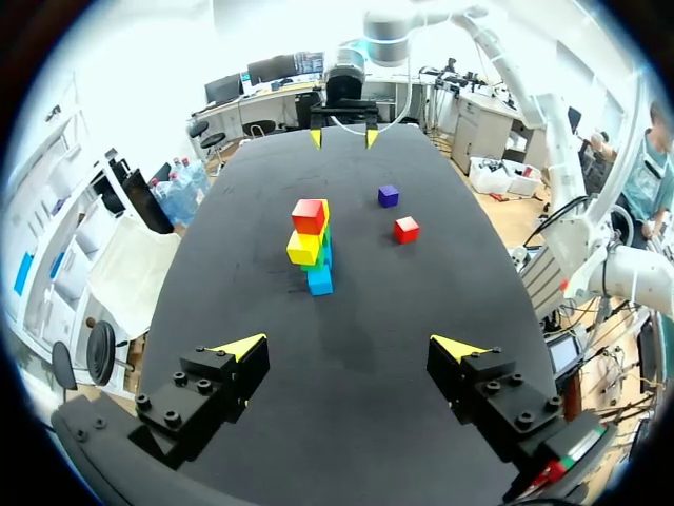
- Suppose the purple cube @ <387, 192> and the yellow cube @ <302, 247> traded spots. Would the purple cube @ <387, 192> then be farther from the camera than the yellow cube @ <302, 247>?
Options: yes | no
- no
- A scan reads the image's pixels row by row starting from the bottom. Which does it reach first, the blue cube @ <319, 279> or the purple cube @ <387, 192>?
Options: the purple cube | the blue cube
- the blue cube
